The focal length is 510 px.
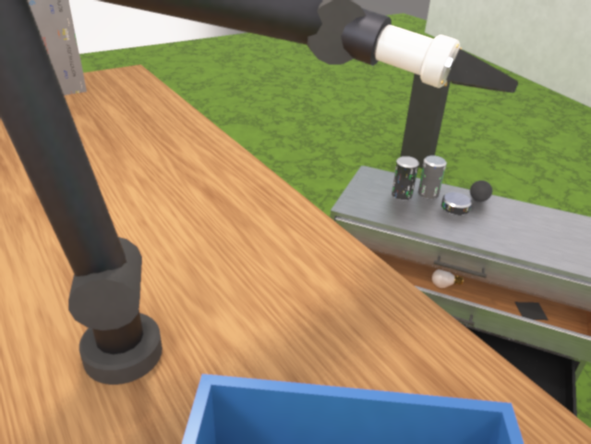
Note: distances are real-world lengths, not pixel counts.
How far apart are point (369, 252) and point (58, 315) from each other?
492 millimetres

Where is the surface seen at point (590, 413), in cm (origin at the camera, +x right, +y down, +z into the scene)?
(87.8, 56.8, 153.2)

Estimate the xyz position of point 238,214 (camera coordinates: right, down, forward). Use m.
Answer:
(-0.106, -0.015, 0.960)

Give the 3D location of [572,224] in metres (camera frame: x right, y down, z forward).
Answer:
(0.816, 0.007, 1.519)

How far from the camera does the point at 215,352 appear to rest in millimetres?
684

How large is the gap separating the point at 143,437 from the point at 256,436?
5.41 inches

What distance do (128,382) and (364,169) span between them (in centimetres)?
125.6

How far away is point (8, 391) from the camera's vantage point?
0.621 meters

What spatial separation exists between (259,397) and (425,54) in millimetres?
411

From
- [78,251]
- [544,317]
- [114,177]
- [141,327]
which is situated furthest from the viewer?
[544,317]

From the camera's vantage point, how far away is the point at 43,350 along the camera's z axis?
67.6cm

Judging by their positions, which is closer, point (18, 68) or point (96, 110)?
point (18, 68)

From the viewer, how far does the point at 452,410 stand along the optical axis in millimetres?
488

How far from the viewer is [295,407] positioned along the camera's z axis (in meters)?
0.506

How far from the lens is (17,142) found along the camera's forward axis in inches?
18.44

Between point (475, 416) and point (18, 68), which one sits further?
point (475, 416)

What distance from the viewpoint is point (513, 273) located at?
4.540 ft

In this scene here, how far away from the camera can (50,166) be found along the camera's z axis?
1.577 feet

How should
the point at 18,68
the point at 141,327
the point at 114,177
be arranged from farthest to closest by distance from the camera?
the point at 114,177 > the point at 141,327 > the point at 18,68

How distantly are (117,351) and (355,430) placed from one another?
0.304 m

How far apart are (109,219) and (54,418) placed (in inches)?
9.66

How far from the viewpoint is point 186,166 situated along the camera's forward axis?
110.6cm

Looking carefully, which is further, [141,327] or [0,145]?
[0,145]
